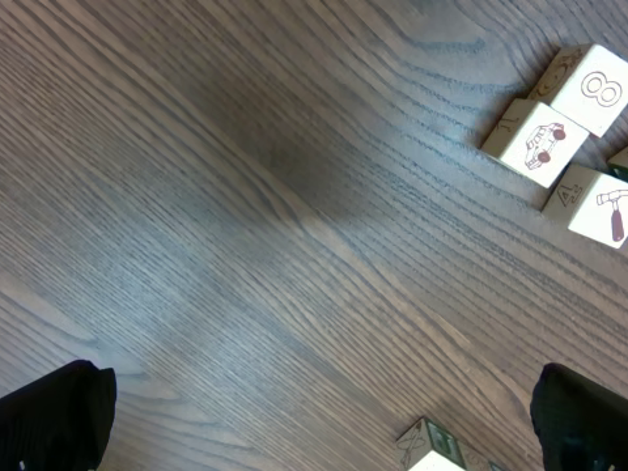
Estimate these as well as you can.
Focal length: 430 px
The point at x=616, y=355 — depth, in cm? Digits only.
27.0
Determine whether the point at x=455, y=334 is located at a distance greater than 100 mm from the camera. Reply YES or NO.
YES
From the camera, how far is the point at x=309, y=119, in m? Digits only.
0.225
